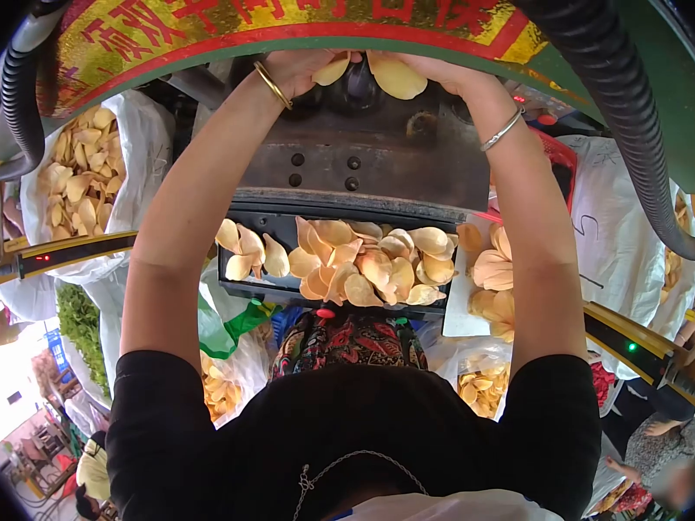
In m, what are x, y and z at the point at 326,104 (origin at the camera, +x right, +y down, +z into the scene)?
(-0.027, -0.193, 0.292)

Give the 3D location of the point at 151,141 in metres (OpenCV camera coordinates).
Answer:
(-0.384, -0.234, 0.380)

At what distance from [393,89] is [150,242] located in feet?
0.956

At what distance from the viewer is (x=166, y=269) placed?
7.58 inches

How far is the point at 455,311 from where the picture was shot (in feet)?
1.877

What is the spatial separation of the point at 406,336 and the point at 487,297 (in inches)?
7.65

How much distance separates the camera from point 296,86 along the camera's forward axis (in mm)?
217

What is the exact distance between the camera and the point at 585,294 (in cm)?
36.9

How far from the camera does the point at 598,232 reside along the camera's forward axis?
0.333 metres

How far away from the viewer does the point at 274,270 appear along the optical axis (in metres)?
0.553

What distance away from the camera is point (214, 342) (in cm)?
67.3

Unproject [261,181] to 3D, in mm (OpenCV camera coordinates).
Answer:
(-134, -122, 389)

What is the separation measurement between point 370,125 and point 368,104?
0.048 metres

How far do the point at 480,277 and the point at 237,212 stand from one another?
51.2 centimetres

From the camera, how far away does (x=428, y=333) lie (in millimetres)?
847

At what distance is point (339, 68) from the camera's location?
0.741 feet
